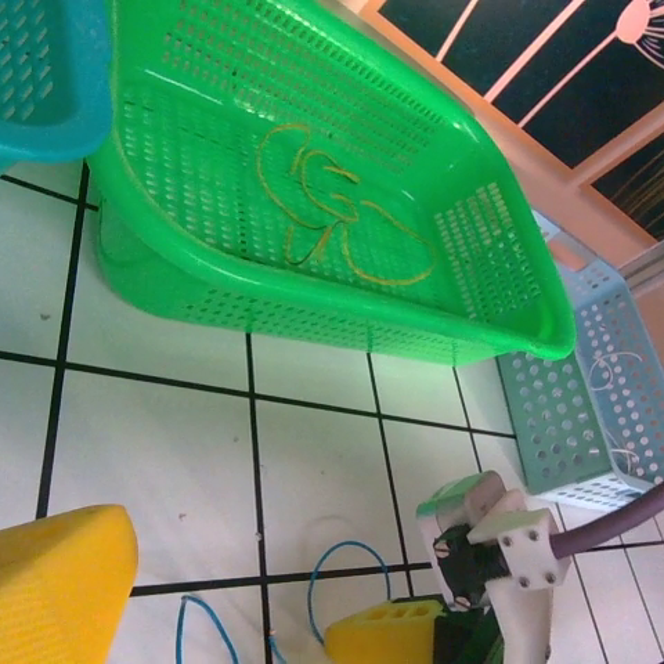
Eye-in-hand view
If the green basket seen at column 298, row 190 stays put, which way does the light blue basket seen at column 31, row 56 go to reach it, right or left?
right
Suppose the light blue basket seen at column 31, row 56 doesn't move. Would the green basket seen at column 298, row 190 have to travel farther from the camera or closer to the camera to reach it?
closer
